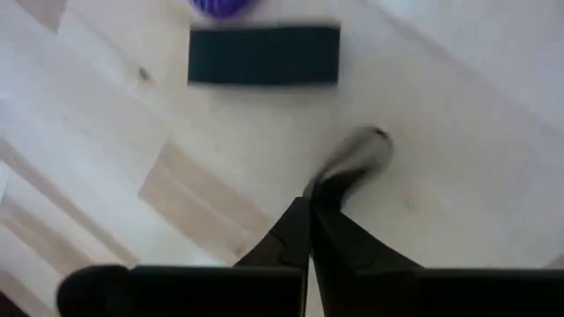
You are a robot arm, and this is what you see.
**Question:** How far is the black clip at 333,190 from where the picture was taken?
[1] 12.0 cm [2] 20.8 cm
**Answer:** 1

**Question:** For this image, determine the depth of the point at 521,265.
[1] 5.3 cm [2] 22.3 cm [3] 10.9 cm [4] 45.9 cm
**Answer:** 3

**Question:** Which is farther from the spot the photo was taken from, the point at 496,182 or the point at 100,171?
[1] the point at 496,182 [2] the point at 100,171
**Answer:** 2

**Question:** depth of the point at 143,119
[1] 4.9 cm [2] 8.2 cm [3] 22.5 cm [4] 13.6 cm
**Answer:** 4

**Question:** Say the depth of the point at 484,142.
[1] 10.2 cm [2] 4.7 cm
**Answer:** 1

